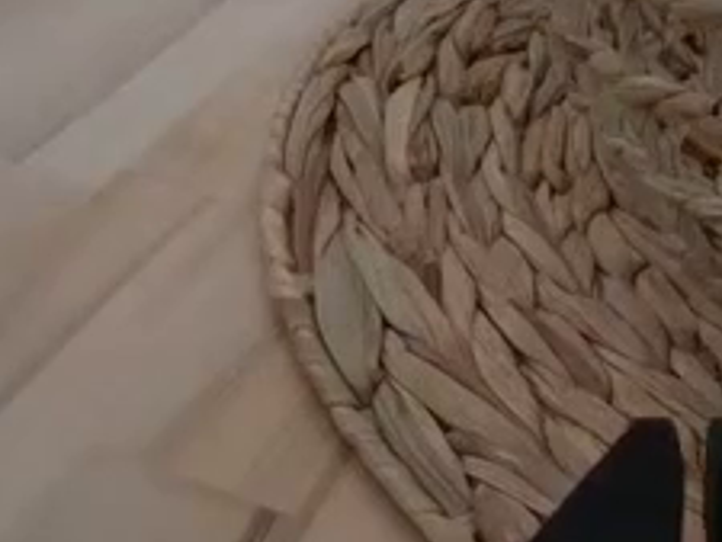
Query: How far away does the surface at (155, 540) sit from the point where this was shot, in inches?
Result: Approx. 8.7 inches.
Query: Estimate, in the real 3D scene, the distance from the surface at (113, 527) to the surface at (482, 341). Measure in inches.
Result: Approx. 3.6 inches.
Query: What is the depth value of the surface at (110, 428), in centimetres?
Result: Approx. 24.0 centimetres.
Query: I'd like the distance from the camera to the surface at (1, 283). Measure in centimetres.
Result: Approx. 27.0 centimetres.
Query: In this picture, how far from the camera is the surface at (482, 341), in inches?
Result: Approx. 10.1 inches.
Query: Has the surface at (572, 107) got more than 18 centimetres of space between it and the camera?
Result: Yes.
